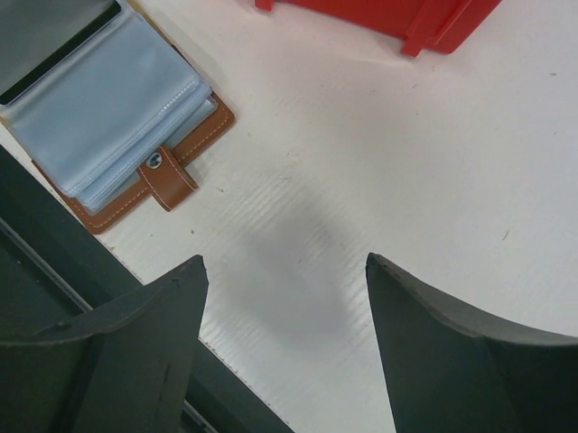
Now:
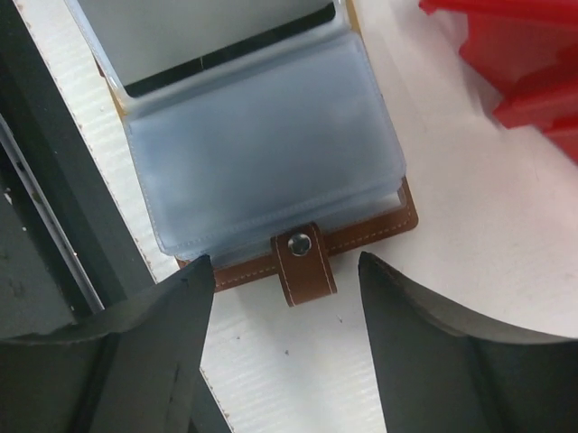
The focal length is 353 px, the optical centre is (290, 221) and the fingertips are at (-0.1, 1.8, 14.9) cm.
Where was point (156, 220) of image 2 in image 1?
[52, 178]
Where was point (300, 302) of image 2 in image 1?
[174, 206]
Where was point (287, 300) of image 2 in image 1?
[165, 208]
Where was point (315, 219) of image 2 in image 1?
[159, 139]
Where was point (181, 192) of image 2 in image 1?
[64, 152]
